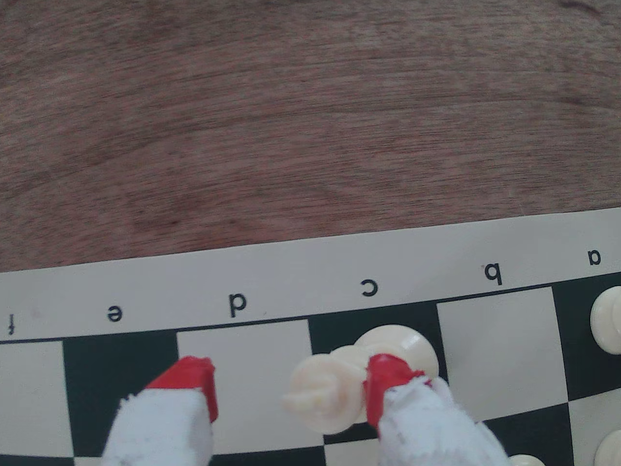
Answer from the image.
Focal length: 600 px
Input: I want to know how far pixel <382, 156> is from the camera. Report lengths in cm.
Output: That's 18 centimetres.
Input: Find the depth of pixel <333, 123>. Report lengths in cm.
Output: 18 centimetres, roughly.
Input: Which one is more in the foreground, pixel <150, 369> or pixel <572, 68>?
Output: It's pixel <150, 369>.
